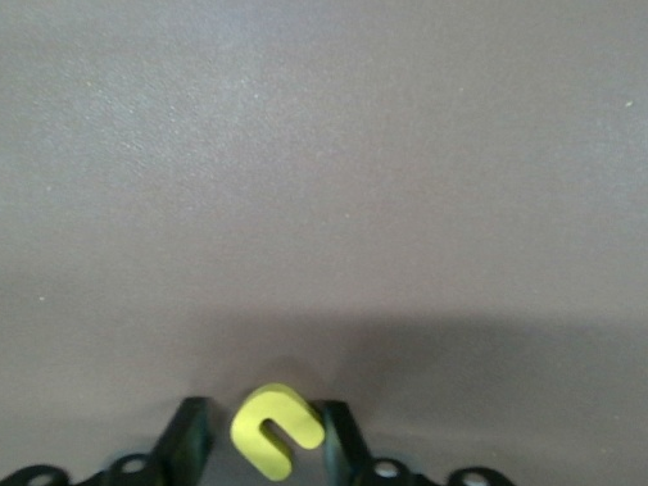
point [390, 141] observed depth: 15.4 centimeters
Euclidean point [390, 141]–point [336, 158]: 1.7 centimeters
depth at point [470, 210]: 15.5 centimeters
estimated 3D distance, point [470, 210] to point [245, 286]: 7.3 centimeters
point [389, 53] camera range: 15.3 centimeters
